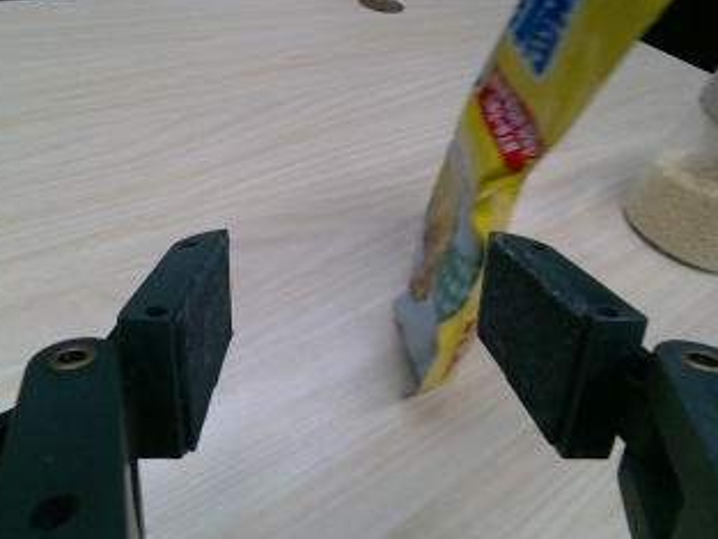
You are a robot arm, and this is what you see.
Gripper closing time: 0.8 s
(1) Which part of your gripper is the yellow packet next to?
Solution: The right finger
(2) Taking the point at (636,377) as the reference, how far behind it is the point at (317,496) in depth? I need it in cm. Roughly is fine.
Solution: 9 cm
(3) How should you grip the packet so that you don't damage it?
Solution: Gently, without crushing or tearing it
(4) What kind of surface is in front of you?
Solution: A light wood-grain tabletop
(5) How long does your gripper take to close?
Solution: 0.8 s
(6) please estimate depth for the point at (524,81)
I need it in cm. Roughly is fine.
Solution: 13 cm
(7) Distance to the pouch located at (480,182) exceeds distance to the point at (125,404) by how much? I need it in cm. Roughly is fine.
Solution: 7 cm
